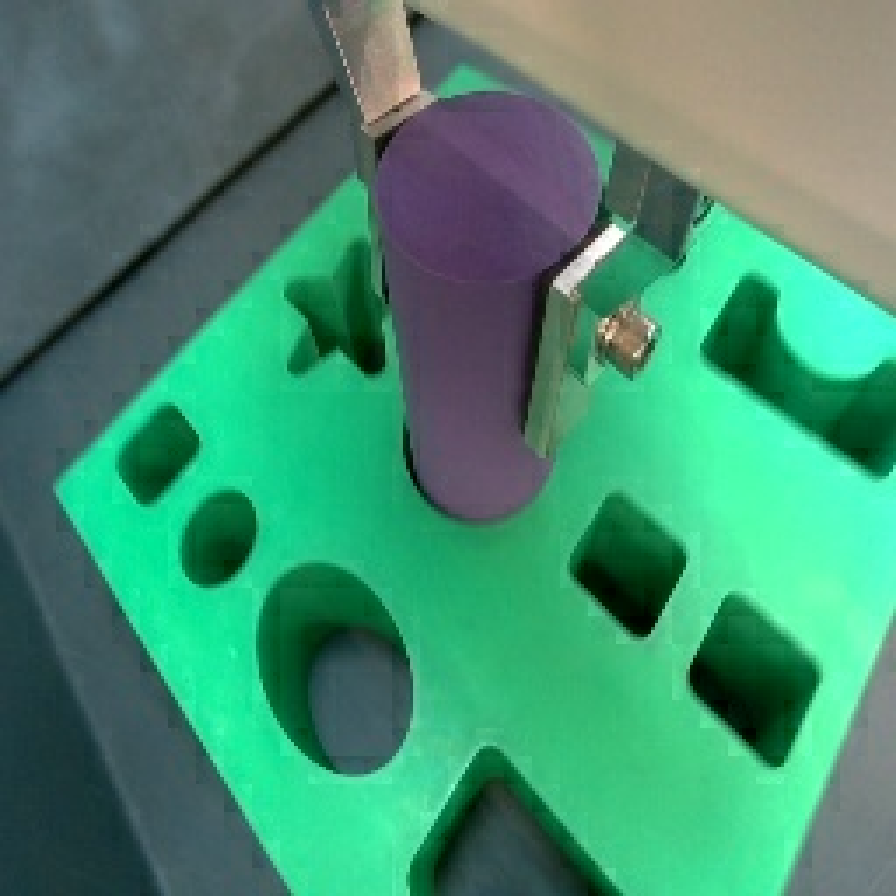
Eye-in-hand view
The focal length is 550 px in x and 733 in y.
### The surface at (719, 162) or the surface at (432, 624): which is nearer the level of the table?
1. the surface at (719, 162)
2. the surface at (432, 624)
2

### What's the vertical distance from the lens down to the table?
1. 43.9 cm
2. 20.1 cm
2

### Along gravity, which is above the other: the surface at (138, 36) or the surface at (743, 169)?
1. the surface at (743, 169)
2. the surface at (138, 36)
1

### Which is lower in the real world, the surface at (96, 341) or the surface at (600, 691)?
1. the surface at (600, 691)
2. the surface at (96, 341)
2

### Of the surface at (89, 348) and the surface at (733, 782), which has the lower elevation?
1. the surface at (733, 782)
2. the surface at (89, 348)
2

